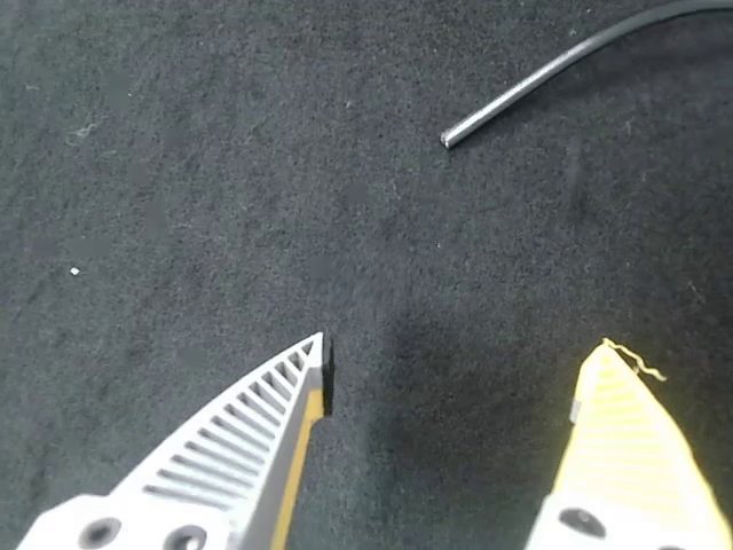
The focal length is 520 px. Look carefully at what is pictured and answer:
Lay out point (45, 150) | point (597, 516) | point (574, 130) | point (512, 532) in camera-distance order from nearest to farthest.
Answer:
point (597, 516) < point (512, 532) < point (574, 130) < point (45, 150)

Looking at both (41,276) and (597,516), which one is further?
(41,276)

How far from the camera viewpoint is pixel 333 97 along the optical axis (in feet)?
0.555

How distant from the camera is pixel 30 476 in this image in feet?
0.519

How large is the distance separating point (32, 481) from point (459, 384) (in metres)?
0.131

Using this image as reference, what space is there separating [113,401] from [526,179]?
140mm

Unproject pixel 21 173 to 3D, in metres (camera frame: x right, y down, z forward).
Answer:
(-0.116, -0.033, 0.183)

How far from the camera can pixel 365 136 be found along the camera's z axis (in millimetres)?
164

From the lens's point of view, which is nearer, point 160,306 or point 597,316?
point 597,316

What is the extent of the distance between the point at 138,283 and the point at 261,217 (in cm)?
4.5

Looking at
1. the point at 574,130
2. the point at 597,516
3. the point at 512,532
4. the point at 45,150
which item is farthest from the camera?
the point at 45,150

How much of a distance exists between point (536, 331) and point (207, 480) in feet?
0.315

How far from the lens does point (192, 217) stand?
168 millimetres

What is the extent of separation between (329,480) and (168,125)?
125 mm

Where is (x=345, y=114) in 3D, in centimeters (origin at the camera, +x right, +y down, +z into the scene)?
(-0.3, -5.0, 16.7)

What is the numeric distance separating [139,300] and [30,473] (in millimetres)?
61

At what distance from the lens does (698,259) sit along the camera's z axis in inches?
5.55

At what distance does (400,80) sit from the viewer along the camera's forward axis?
0.547 ft

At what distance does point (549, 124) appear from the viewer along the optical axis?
156 mm

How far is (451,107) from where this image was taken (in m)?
0.162

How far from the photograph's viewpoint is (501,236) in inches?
5.93

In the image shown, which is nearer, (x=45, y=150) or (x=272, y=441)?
(x=272, y=441)

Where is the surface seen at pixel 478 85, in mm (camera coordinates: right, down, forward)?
(38, -57, 162)
